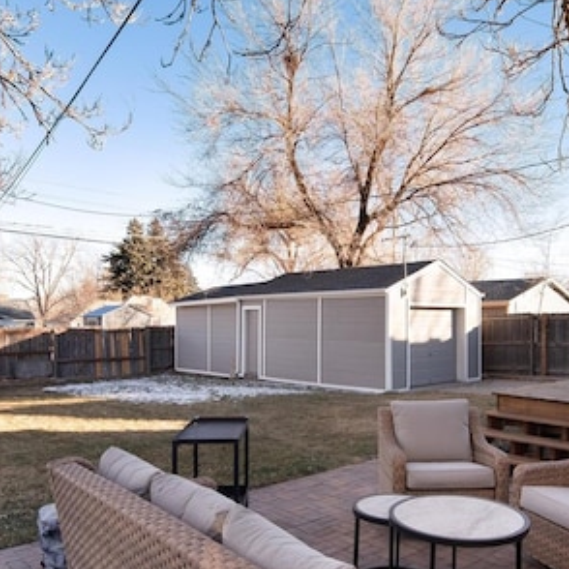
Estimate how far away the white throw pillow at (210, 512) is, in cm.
209.0
